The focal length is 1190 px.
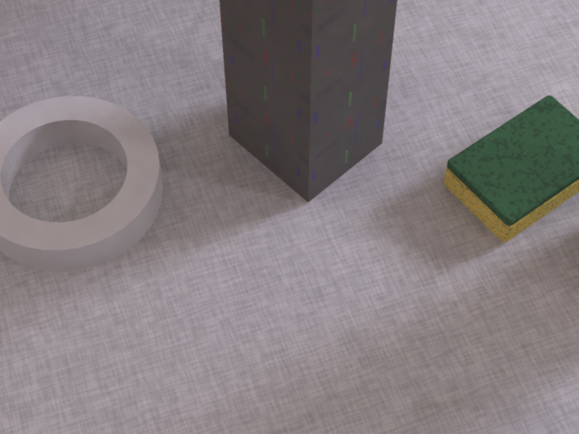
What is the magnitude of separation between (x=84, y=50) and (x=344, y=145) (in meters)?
0.203

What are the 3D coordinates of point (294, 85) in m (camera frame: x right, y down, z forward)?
(0.003, -0.072, 0.653)

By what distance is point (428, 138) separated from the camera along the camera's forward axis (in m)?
0.760

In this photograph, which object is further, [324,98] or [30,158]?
[30,158]

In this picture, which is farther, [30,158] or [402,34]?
[402,34]

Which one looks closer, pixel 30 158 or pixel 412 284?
pixel 412 284

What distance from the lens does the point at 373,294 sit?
69.7 centimetres

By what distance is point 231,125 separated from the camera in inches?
29.47

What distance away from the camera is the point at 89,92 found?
0.781 m

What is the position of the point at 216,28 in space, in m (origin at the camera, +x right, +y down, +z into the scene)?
(-0.050, -0.129, 0.812)

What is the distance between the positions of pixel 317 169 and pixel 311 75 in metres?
0.092

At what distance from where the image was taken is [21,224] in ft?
2.281

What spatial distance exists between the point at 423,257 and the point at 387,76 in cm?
11.0

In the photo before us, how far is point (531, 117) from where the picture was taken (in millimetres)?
737

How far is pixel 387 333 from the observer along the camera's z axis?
683 millimetres

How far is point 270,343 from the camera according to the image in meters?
0.679

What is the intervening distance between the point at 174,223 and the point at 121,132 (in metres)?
0.066
